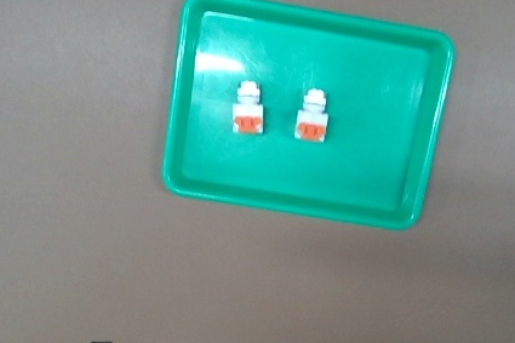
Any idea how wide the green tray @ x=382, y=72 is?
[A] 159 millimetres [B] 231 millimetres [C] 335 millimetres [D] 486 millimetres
C
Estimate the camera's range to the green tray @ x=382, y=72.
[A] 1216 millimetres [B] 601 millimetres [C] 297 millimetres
B
